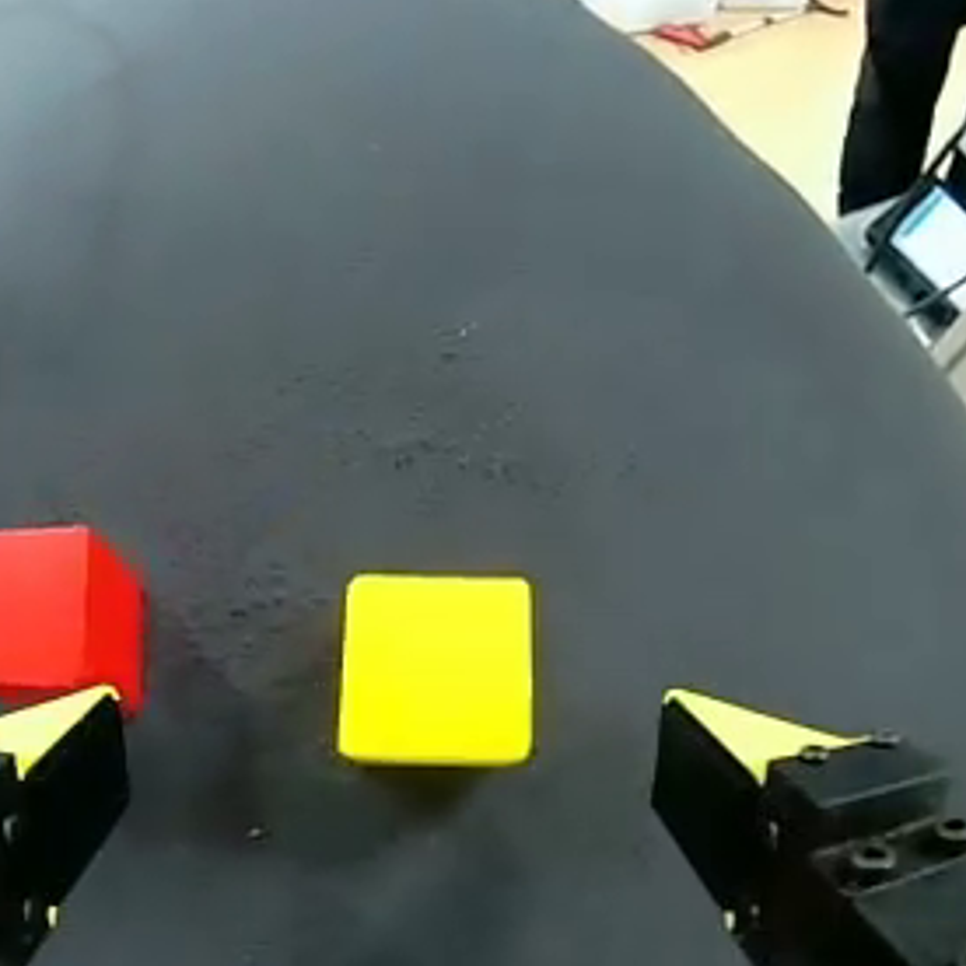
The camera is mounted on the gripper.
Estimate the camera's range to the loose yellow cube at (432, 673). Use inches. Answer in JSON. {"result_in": 4.6}
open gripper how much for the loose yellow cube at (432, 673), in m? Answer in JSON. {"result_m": 0.032}
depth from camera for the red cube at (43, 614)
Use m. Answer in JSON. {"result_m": 0.121}
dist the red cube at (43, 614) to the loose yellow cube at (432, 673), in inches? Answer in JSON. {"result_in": 2.8}
